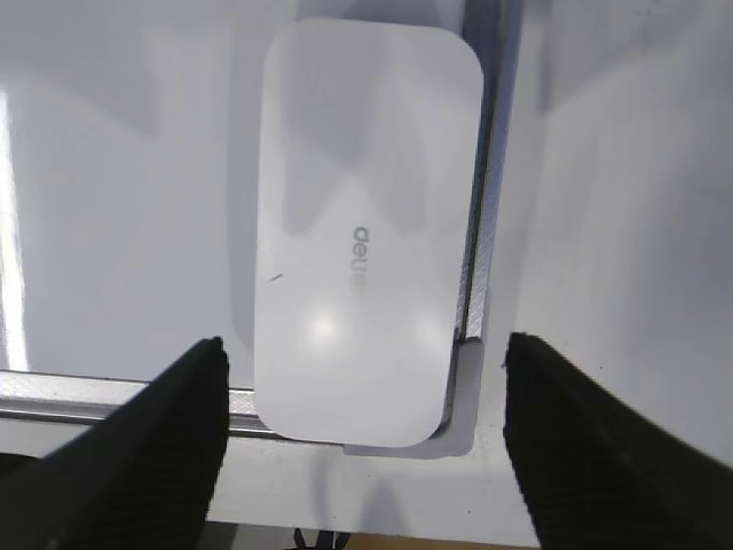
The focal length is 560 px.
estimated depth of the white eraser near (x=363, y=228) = 6.3in
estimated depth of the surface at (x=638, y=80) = 7.5in
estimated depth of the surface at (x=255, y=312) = 6.6in
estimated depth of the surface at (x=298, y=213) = 6.3in
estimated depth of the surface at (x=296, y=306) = 6.6in
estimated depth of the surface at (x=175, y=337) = 8.4in
